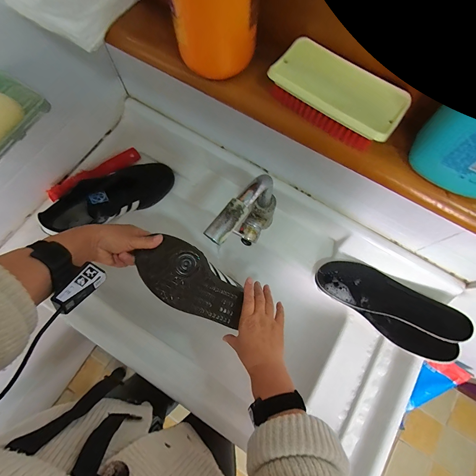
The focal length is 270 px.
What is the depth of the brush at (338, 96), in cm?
27.8
